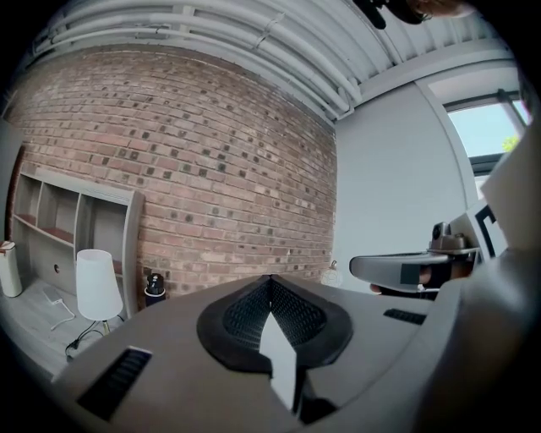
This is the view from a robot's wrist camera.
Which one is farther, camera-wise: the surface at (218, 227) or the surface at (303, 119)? The surface at (303, 119).
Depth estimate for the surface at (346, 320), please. 0.043 m.
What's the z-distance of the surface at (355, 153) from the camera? 1.059 m.
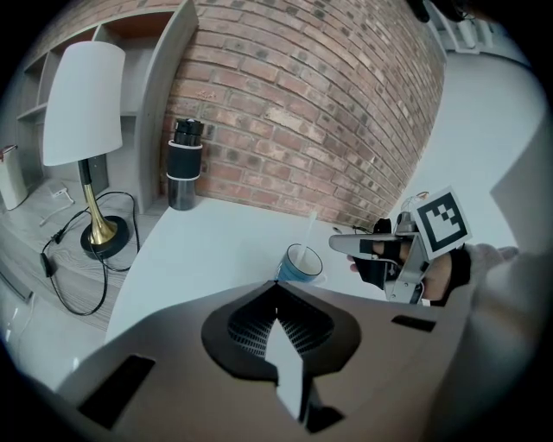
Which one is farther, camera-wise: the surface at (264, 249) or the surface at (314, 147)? The surface at (314, 147).
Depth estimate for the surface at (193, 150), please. 0.266 m.
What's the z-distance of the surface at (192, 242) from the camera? 0.280 m.
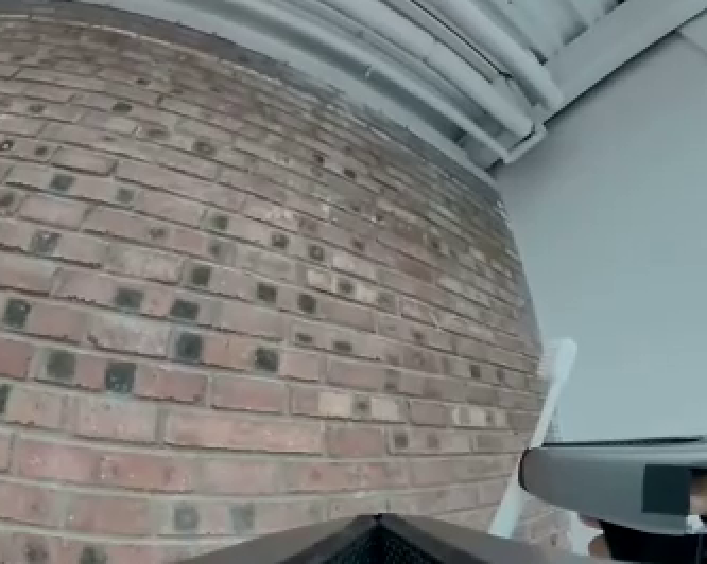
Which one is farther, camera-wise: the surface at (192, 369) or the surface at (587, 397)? The surface at (587, 397).
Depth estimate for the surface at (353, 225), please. 0.747 m.
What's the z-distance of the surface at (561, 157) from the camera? 1.227 m.
